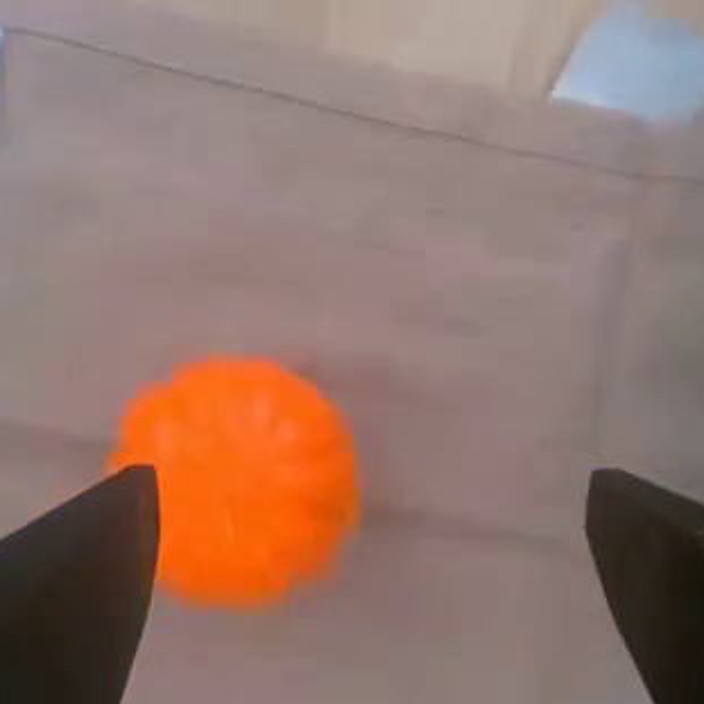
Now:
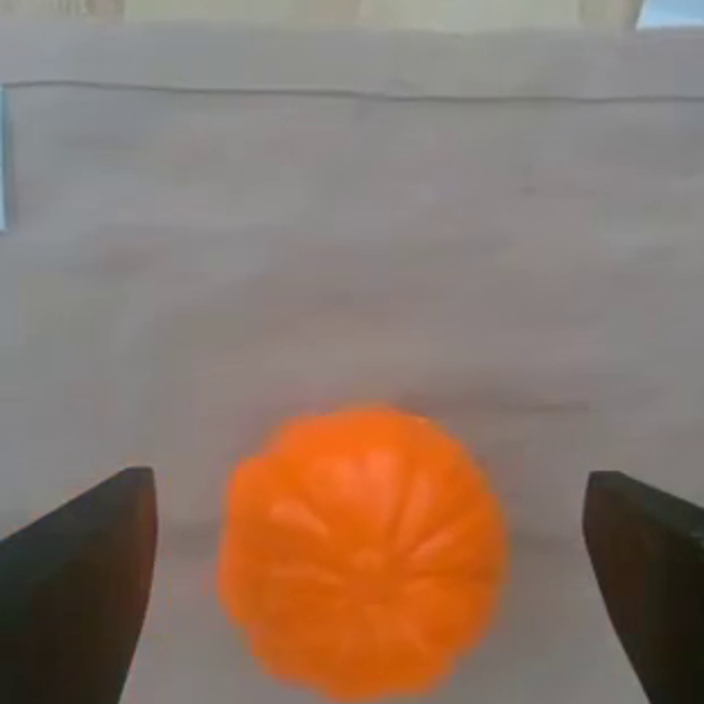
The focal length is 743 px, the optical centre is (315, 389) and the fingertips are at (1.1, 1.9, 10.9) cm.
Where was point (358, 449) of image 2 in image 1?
[243, 394]
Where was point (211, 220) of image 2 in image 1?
[164, 183]
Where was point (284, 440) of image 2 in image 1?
[182, 377]
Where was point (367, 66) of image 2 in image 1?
[327, 82]
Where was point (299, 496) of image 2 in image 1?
[183, 423]
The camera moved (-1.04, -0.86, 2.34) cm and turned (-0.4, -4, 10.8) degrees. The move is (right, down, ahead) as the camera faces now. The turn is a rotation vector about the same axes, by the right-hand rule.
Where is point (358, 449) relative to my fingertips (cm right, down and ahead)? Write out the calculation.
Same point in image 1: (243, 394)
Lens distortion: small
Without the rotation = (243, 394) rotated by (0.4, 4, -10.8) degrees = (297, 397)
Parallax in x = 297 - 358 = -61 px
Pixels from centre = 297 - 315 = -18 px
Depth = (focal length * move right - pixels from centre * move ahead) / parallax = (743 * (-1.04) - (-18) * 2.34) / (-61) = (-772.72 - (-42.12)) / (-61) = -730.6 / (-61) = 12.0 cm
Right of the camera = (x - centre x) * depth / focal length = (358 - 315) * 12.0 / 743 = 0.7 cm
Down from the camera = (y - centre y) * depth / focal length = (449 - 389) * 12.0 / 743 = 1.0 cm
From the fingertips = (right, down, depth) - fingertips = (0.7, 1.0, 12.0) - (1.1, 1.9, 10.9) = (-0.4, -0.9, 1.1) cm
Between the fingers? maybe
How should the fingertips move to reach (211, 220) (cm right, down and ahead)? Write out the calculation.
Same point in image 1: (164, 183)
Lens distortion: small
Without the rotation = (164, 183) rotated by (0.4, 4, -10.8) degrees = (181, 207)
Parallax in x = 181 - 211 = -30 px
Pixels from centre = 181 - 315 = -134 px
Depth = (focal length * move right - pixels from centre * move ahead) / parallax = (743 * (-1.04) - (-134) * 2.34) / (-30) = (-772.72 - (-313.56)) / (-30) = -459.16 / (-30) = 15.3 cm
Right of the camera = (x - centre x) * depth / focal length = (211 - 315) * 15.3 / 743 = -2.1 cm
Down from the camera = (y - centre y) * depth / focal length = (220 - 389) * 15.3 / 743 = -3.5 cm
From the fingertips = (right, down, depth) - fingertips = (-2.1, -3.5, 15.3) - (1.1, 1.9, 10.9) = (-3.2, -5.4, 4.4) cm
Between the fingers? no
